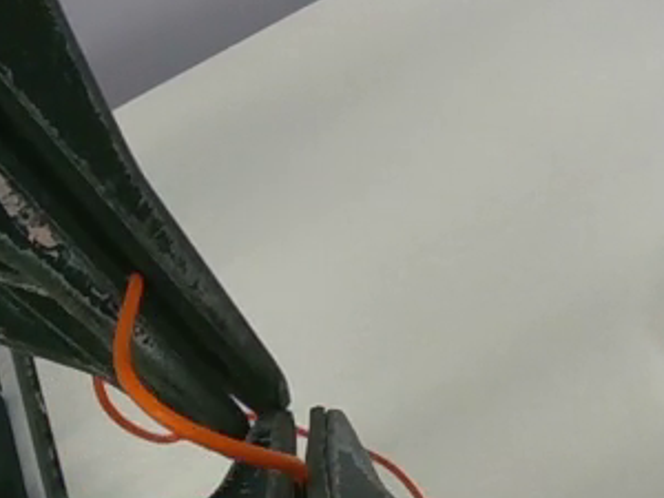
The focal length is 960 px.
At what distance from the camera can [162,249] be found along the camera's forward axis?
13.5 cm

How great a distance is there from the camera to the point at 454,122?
56.5 cm

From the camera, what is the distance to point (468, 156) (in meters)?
0.548

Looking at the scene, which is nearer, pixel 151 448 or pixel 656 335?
pixel 656 335

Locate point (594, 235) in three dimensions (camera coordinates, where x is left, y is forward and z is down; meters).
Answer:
(-0.134, 0.494, -0.006)

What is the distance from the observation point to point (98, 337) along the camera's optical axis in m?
0.137

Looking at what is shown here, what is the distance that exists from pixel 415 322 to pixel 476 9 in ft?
0.750

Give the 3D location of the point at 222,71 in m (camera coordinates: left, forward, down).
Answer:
(0.074, 0.652, -0.118)

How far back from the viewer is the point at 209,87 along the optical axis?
0.648 metres

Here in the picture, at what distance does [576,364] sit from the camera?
45.5 cm

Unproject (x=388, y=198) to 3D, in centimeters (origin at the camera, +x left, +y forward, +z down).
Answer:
(-3.2, 54.8, -2.8)

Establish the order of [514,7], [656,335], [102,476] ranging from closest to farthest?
1. [656,335]
2. [102,476]
3. [514,7]

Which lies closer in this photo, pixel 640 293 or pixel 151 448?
pixel 640 293

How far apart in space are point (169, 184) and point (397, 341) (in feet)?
0.652

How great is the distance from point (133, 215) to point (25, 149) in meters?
0.017

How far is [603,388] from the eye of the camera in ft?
1.456

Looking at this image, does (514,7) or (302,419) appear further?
(514,7)

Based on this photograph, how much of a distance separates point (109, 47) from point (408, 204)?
27.0 centimetres

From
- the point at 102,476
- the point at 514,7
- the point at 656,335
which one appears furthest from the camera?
the point at 514,7

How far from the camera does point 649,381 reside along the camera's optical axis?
0.440 meters

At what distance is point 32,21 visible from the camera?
127 mm

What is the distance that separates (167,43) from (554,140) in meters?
0.301

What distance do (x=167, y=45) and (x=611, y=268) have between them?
14.63 inches
